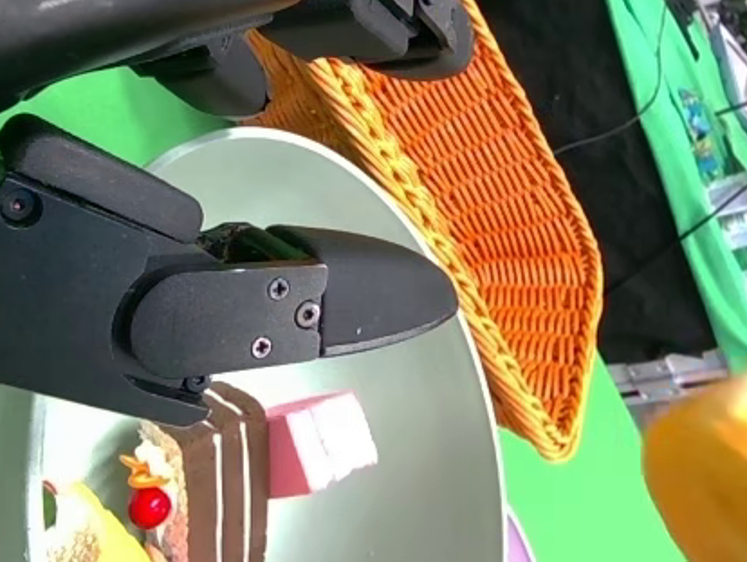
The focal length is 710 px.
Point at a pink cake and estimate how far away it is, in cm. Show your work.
Location: (320, 434)
Edges: (271, 455), (371, 432)
Apparent span = √((371 - 271)² + (455 - 432)²) = 103 px
Actual span ≈ 3.7 cm
Distance from the camera = focal length · actual span / apparent span = 710 · 3.7 / 103 = 25.5 cm
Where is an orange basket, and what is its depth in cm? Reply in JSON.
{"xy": [457, 149], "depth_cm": 47.5}
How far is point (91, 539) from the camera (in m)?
0.186
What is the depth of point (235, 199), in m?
0.234
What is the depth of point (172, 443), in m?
0.225
